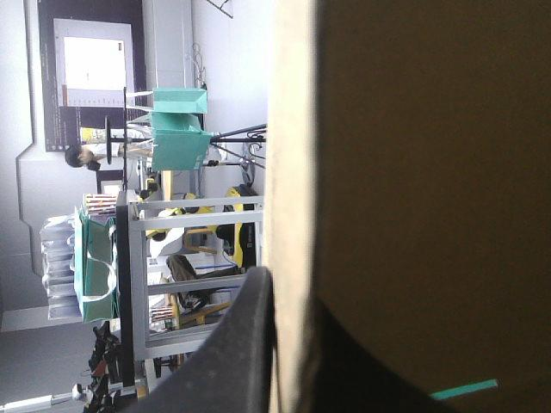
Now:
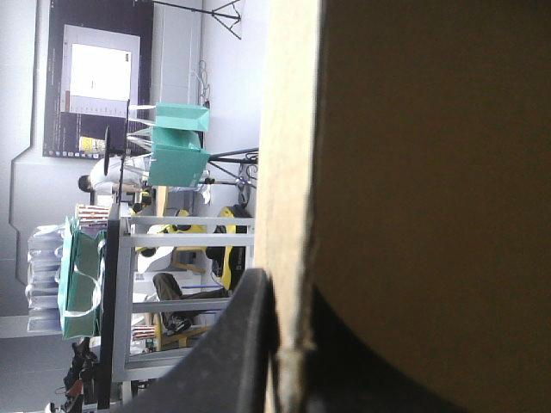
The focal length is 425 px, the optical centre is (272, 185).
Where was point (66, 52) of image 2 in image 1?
[59, 46]
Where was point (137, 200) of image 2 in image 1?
[143, 187]
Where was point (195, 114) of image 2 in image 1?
[193, 96]
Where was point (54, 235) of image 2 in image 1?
[65, 225]
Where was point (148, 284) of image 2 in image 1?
[162, 268]
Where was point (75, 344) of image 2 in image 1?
[96, 328]
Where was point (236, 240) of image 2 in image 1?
[245, 217]
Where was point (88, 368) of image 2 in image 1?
[110, 350]
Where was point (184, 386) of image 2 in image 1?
on the gripper
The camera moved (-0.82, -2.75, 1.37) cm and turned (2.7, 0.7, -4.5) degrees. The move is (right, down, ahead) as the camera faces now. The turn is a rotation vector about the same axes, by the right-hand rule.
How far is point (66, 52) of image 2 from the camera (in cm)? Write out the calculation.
In image 1: (59, 46)
Lens distortion: small
With the camera's turn undone = (59, 46) rotated by (-2.7, -0.7, 4.5) degrees = (66, 51)
Disparity in y = 51 - 52 = -1 px, too small to triangulate
Depth ≈ 555.6 cm
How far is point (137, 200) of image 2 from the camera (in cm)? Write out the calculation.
In image 1: (143, 187)
Lens distortion: small
With the camera's turn undone = (143, 187) rotated by (-2.7, -0.7, 4.5) degrees = (137, 197)
Disparity in y = 197 - 200 = -3 px, too small to triangulate
Depth ≈ 386.8 cm
